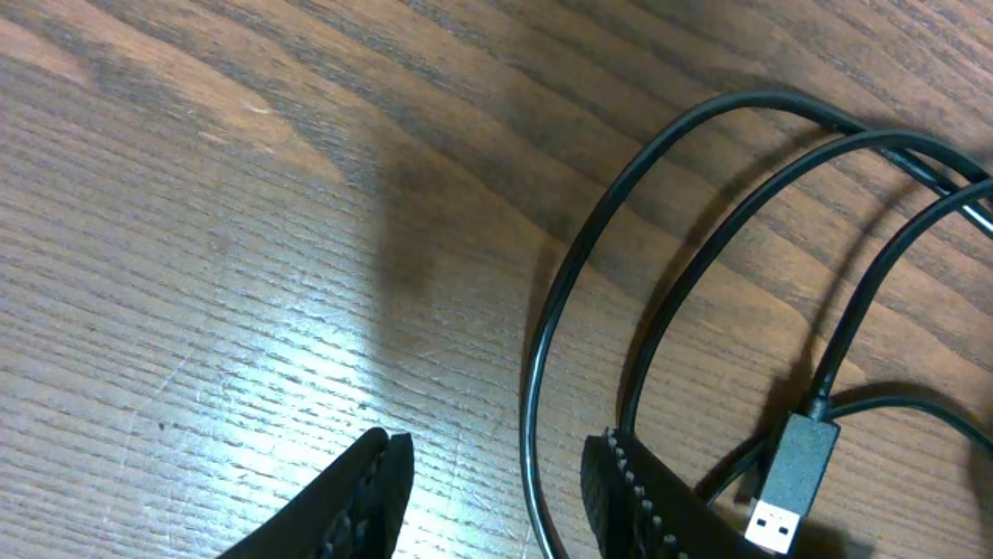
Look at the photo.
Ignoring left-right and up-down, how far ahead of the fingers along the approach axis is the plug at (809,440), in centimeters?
3.5 centimeters from the fingertips.
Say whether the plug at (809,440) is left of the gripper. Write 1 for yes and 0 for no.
0
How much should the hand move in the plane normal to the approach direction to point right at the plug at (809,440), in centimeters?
Shift 8.7 centimeters to the right and 2.9 centimeters down.
